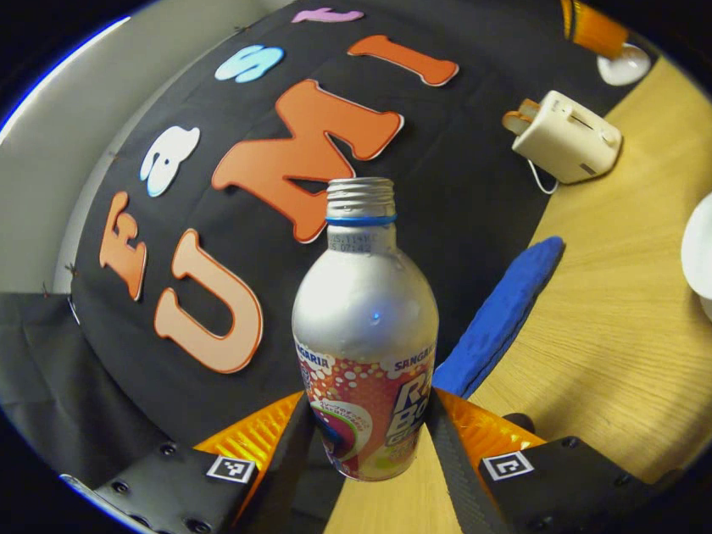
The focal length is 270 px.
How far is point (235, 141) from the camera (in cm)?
55.2
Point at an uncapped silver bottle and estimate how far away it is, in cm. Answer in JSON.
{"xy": [364, 325], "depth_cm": 8.5}
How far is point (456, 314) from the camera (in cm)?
54.1
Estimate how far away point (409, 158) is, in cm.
54.4
